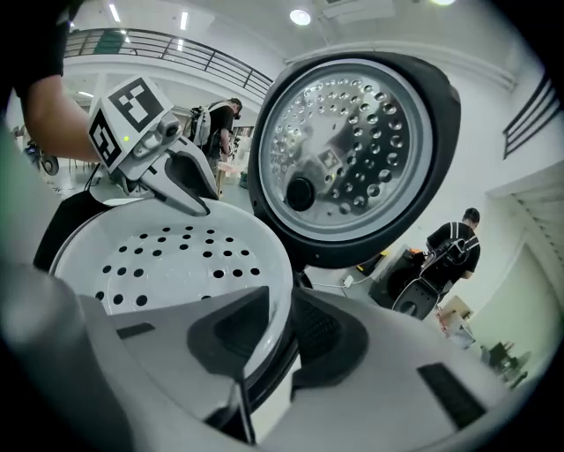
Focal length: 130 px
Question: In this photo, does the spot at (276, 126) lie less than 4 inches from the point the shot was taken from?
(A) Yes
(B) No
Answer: B

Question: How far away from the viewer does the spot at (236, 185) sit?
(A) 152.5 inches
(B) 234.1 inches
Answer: A

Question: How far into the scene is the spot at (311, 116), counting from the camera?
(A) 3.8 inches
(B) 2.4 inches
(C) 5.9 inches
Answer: C

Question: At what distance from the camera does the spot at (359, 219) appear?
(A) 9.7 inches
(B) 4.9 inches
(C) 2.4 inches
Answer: B

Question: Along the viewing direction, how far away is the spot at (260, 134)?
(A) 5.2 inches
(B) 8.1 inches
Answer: B

